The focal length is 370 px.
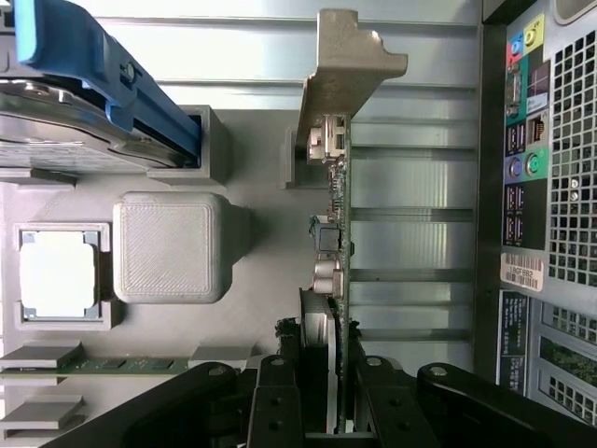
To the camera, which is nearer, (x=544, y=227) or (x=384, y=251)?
(x=544, y=227)

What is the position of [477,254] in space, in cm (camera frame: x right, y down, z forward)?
(11.1, 1.6, 22.5)

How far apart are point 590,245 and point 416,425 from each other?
13.8cm

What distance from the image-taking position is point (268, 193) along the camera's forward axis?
23.2cm

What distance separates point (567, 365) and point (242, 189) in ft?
0.683

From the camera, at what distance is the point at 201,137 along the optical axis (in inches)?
7.57

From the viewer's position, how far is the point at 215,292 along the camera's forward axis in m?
0.094

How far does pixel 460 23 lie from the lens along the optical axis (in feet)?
0.763

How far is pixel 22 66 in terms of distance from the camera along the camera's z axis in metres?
0.080

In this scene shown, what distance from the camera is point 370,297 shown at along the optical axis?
0.790 ft

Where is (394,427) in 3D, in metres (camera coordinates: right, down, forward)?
(0.020, 0.040, 0.074)

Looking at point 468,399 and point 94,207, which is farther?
point 94,207

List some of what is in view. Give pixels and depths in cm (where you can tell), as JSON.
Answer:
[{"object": "grey tray", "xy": [265, 253], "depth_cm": 23.3}, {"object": "gpu", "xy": [338, 224]}]

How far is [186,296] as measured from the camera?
0.303 feet

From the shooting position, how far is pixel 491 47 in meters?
0.219

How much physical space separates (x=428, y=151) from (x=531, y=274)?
0.094m

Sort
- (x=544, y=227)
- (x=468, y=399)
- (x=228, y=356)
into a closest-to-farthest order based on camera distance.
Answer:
(x=468, y=399) < (x=544, y=227) < (x=228, y=356)

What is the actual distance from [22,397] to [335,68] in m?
0.276
